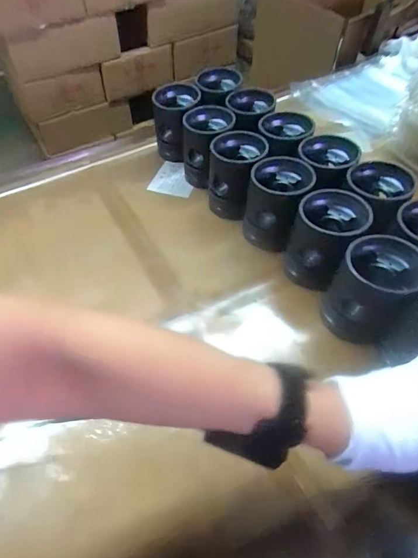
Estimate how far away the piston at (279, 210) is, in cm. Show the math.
Endpoints: (295, 158), (254, 245)
Physical size ≈ 15.2 cm
Apparent size = sqrt((295 - 254)^2 + (245 - 158)^2) = 96 px
Focal length ≈ 360 px
Distance = focal length * physical size / apparent size = 360 * 15.2 / 96 = 57.0 cm
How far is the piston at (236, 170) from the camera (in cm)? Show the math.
Endpoints: (248, 131), (215, 215)
Physical size ≈ 15.4 cm
Apparent size = sqrt((248 - 215)^2 + (215 - 131)^2) = 90 px
Distance = focal length * physical size / apparent size = 360 * 15.4 / 90 = 61.6 cm
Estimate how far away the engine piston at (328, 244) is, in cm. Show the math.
Endpoints: (352, 193), (289, 279)
Physical size ≈ 15.3 cm
Apparent size = sqrt((352 - 289)^2 + (279 - 193)^2) = 107 px
Distance = focal length * physical size / apparent size = 360 * 15.3 / 107 = 51.5 cm
